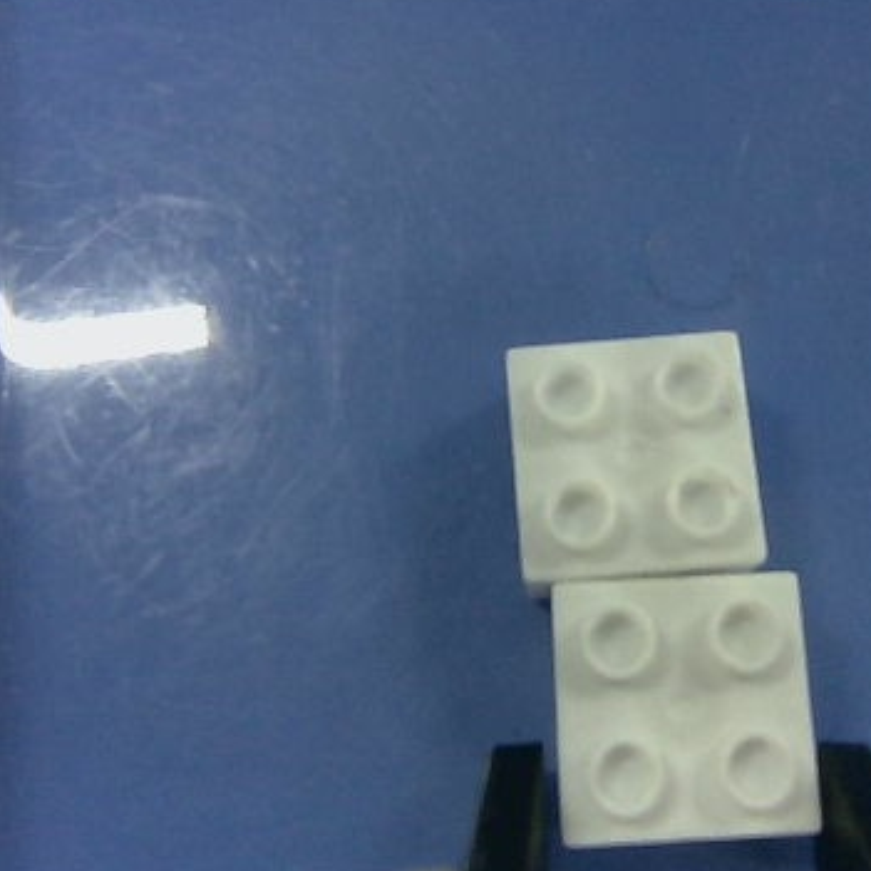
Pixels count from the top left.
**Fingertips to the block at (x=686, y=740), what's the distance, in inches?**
0.9 inches

